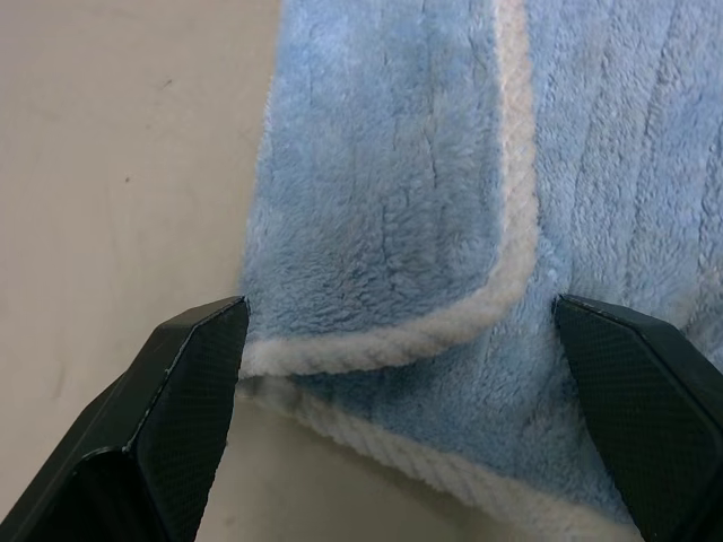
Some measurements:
**Estimate how far from the lens the spot at (x=390, y=171) is. Report lengths in millimeters. A rough figure will do.**
106

**Estimate the distance that separates the spot at (x=665, y=416) and the spot at (x=297, y=312). Report lengths in millimeters. A rough figure will do.**
72

**Now find how far the spot at (x=390, y=171) is from the spot at (x=414, y=503). Report lengths in millimeters. A rough figure will do.**
77

**Let me know the depth of the spot at (x=414, y=503). Report lengths in millimeters. A rough figure will do.**
100

**Can you estimate how far the spot at (x=534, y=488) is from the spot at (x=563, y=426), in millimeters? A rough figure will do.**
14

**Estimate how far from the lens the spot at (x=665, y=416) is. Report lengths in millimeters. A rough figure will do.**
65

